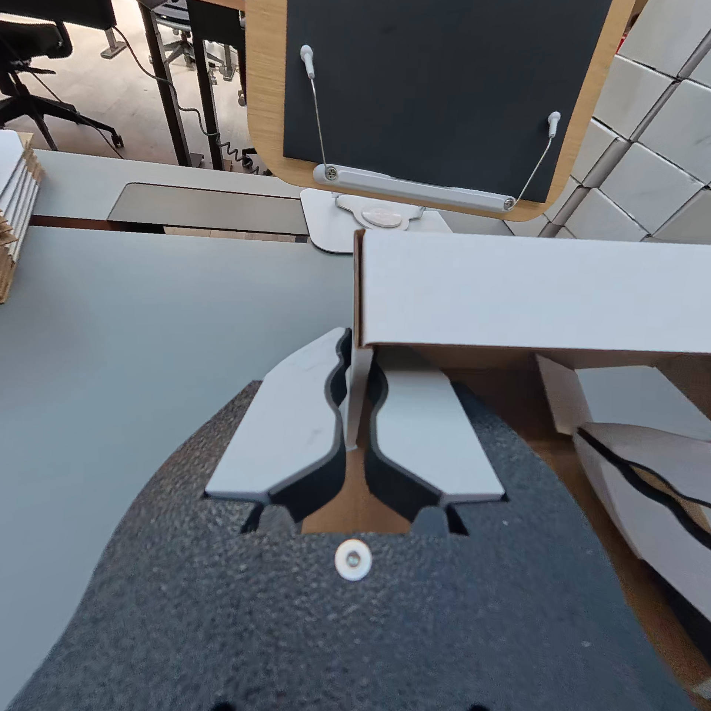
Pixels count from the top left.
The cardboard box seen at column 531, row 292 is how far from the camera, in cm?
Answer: approximately 8.9 centimeters
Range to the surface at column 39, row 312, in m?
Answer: approximately 0.254 meters
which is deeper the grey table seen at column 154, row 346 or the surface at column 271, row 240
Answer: the surface at column 271, row 240
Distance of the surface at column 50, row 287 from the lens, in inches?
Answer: approximately 10.7 inches
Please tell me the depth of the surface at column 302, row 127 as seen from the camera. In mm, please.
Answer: approximately 271 millimeters
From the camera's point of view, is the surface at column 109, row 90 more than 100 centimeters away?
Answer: yes
